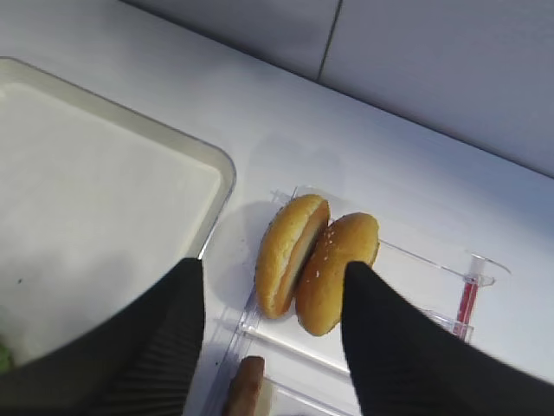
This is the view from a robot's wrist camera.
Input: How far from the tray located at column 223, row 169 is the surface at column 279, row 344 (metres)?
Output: In the real scene, the surface at column 279, row 344 and the tray located at column 223, row 169 are separated by 0.158 m, point to point.
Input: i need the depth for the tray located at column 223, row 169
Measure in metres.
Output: From where the picture was taken, the tray located at column 223, row 169 is about 0.384 m away.
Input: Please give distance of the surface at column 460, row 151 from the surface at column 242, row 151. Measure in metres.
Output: distance from the surface at column 460, row 151 to the surface at column 242, row 151 is roughly 0.212 m
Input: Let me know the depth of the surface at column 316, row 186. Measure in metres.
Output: Measured from the camera, the surface at column 316, row 186 is 0.392 m away.
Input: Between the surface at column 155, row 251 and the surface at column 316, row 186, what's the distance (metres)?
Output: distance from the surface at column 155, row 251 to the surface at column 316, row 186 is roughly 0.154 m
